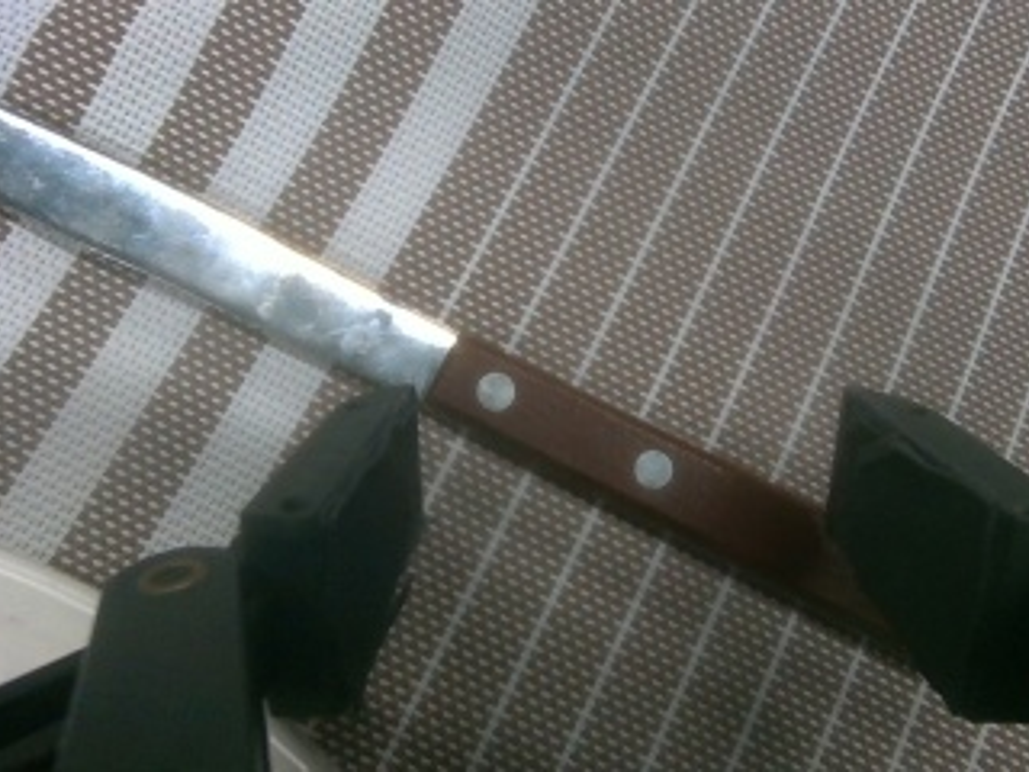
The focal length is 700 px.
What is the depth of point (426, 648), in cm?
11.4
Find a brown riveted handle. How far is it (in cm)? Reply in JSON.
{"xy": [750, 522], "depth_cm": 11.5}
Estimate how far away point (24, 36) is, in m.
0.12
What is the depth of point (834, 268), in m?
0.13
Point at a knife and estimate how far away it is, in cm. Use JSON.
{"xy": [689, 493], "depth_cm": 11.5}
